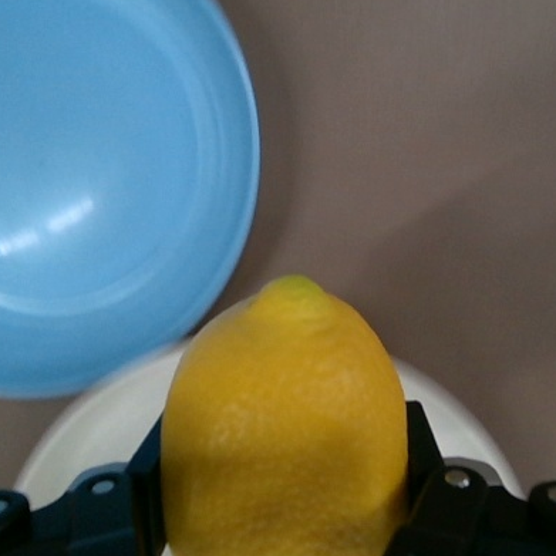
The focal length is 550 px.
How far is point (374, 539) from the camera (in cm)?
11.4
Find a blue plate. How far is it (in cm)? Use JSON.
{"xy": [64, 134], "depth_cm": 22.3}
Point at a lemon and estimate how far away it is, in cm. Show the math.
Location: (286, 435)
Edge pixels: (162, 420), (404, 420)
Size in pixels = 404 - 162 = 242 px
Physical size ~ 5.5 cm
Distance from the camera = focal length * physical size / size in pixels = 550 * 5.5 / 242 = 12.5 cm
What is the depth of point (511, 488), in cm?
22.1
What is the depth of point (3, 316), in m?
0.22
